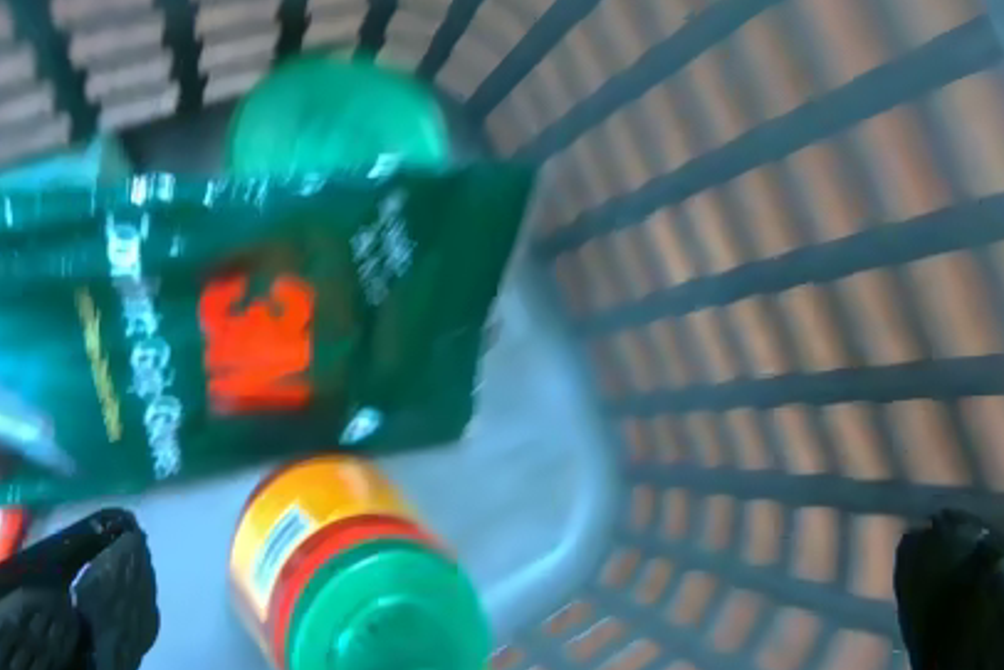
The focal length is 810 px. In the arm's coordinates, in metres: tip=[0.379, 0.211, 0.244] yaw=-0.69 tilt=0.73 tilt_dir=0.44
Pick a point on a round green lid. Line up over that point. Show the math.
Round green lid: pixel (340, 124)
Where the gripper would land: (326, 467)
Error right in the image ≈ -0.009 m
Error up in the image ≈ 0.104 m
Image right, in the arm's axes = (cos(yaw), sin(yaw)) = (cos(-0.69), sin(-0.69)) = (0.771, -0.637)
Image up, in the arm's axes = (-sin(yaw), cos(yaw)) = (0.637, 0.771)
Move = error right × image right + error up × image up = -0.009 × (0.771, -0.637) + 0.104 × (0.637, 0.771) = (0.059, 0.086) m
Target = tip + move = (0.379, 0.211) + (0.059, 0.086) = (0.438, 0.297) m
Distance to move = √(0.059² + 0.086²) = 0.104 m
Lined up to begin with (within 0.02 m)? 0.104 ≥ 0.02, so no
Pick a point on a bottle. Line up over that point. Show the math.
Bottle: pixel (364, 589)
Where the gripper would land: (326, 467)
Error right in the image ≈ -0.007 m (as if seen from straight overhead; perspective puts the point's pixel right of the landing spot)
Error up in the image ≈ -0.016 m
Image right, in the arm's axes = (cos(yaw), sin(yaw)) = (cos(-0.69), sin(-0.69)) = (0.771, -0.637)
Image up, in the arm's axes = (-sin(yaw), cos(yaw)) = (0.637, 0.771)
Move = error right × image right + error up × image up = -0.007 × (0.771, -0.637) + (-0.016) × (0.637, 0.771) = (-0.016, -0.008) m
Target = tip + move = (0.379, 0.211) + (-0.016, -0.008) = (0.363, 0.203) m
Distance to move = √((-0.016)² + (-0.008)²) = 0.018 m
Lined up to begin with (within 0.02 m)? 0.018 < 0.02, so yes
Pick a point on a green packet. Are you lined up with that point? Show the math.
Green packet: pixel (191, 327)
Where the gripper would land: (326, 467)
Error right in the image ≈ -0.046 m
Error up in the image ≈ 0.041 m
Image right, in the arm's axes = (cos(yaw), sin(yaw)) = (cos(-0.69), sin(-0.69)) = (0.771, -0.637)
Image up, in the arm's axes = (-sin(yaw), cos(yaw)) = (0.637, 0.771)
Move = error right × image right + error up × image up = -0.046 × (0.771, -0.637) + 0.041 × (0.637, 0.771) = (-0.009, 0.061) m
Target = tip + move = (0.379, 0.211) + (-0.009, 0.061) = (0.370, 0.272) m
Distance to move = √((-0.009)² + 0.061²) = 0.062 m
Lined up (within 0.02 m)? 0.062 ≥ 0.02, so no
